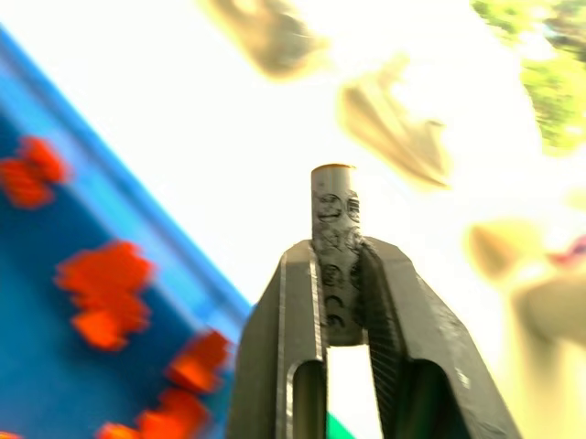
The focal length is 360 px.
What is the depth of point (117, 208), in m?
0.223
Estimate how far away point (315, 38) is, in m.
0.374
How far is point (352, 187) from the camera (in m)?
0.098
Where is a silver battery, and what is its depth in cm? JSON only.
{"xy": [336, 237], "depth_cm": 9.2}
